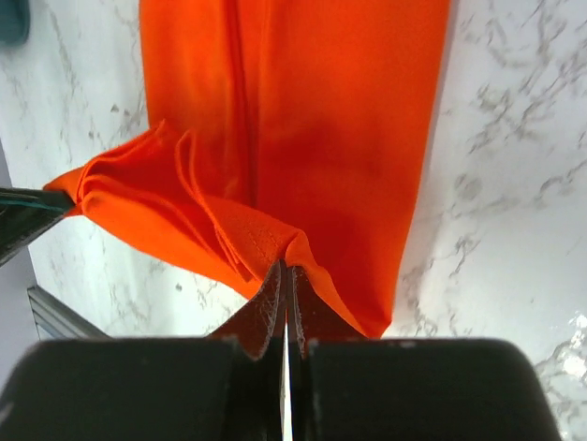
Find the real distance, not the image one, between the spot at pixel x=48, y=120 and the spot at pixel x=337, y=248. 0.418m
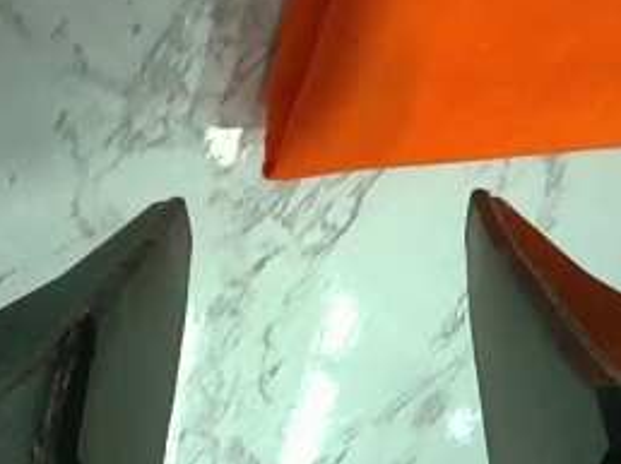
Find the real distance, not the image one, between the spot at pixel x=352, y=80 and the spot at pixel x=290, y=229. 0.047m
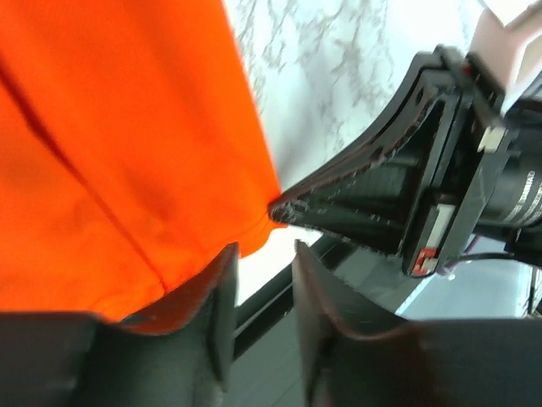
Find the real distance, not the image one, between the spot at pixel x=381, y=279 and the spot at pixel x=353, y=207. 0.173m
